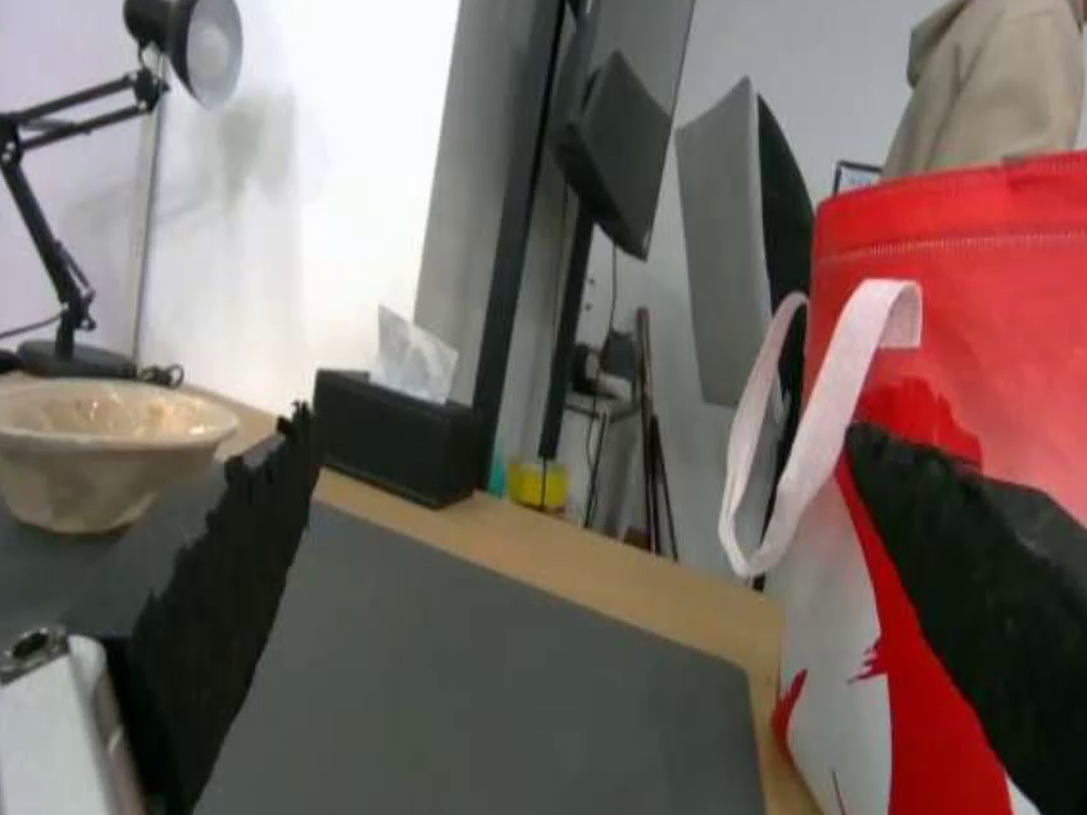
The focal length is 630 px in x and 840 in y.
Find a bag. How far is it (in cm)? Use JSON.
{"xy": [978, 309], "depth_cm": 25.2}
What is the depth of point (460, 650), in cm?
49.9
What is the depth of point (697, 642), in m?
0.637
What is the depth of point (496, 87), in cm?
112.3
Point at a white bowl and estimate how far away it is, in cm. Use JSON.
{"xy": [85, 454], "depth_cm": 45.2}
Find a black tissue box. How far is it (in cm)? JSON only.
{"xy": [410, 447], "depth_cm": 81.9}
